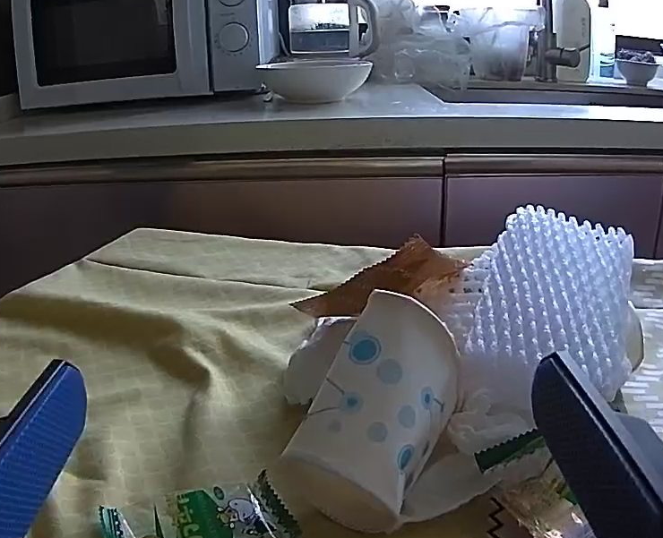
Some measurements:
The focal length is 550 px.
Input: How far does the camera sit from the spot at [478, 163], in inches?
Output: around 26.8 in
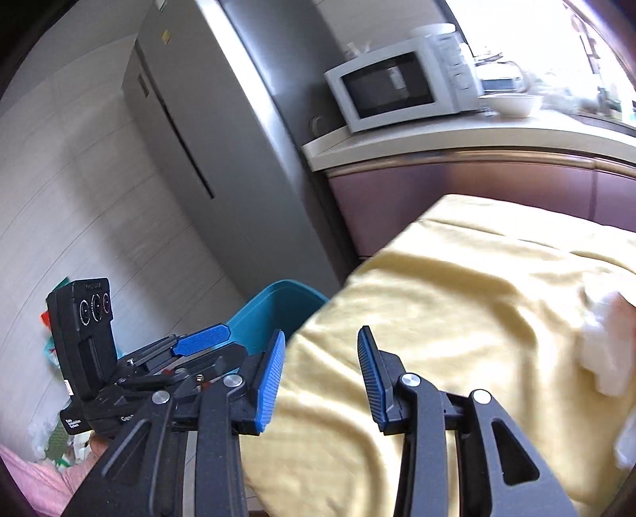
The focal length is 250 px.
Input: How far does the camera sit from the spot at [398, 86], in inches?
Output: around 20.6 in
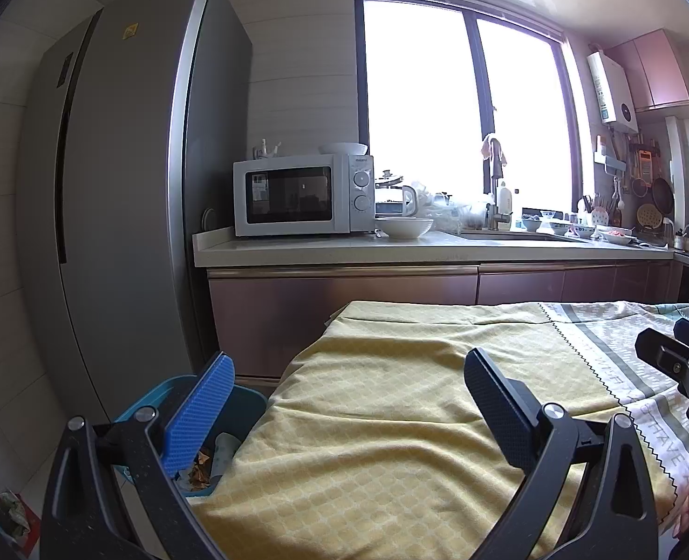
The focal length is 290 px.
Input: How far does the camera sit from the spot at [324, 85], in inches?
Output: around 42.2 in
